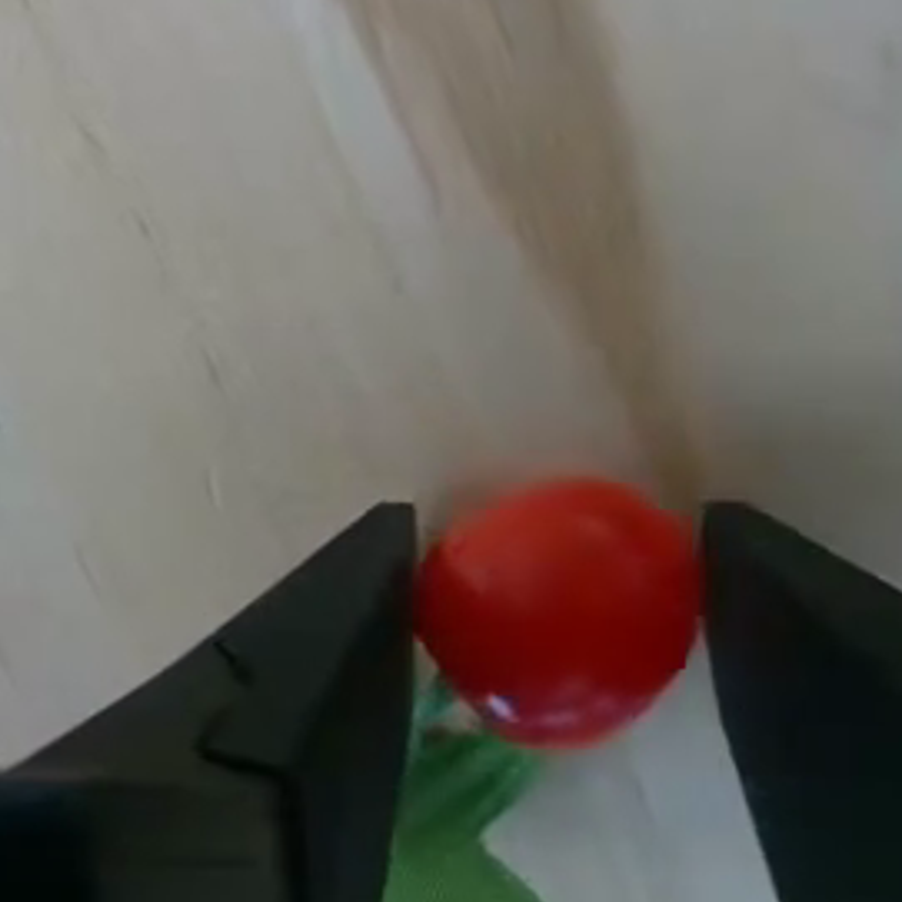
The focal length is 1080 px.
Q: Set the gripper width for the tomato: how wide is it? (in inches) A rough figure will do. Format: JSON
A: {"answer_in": 1}
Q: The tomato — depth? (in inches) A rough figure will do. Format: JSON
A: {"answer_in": 4}
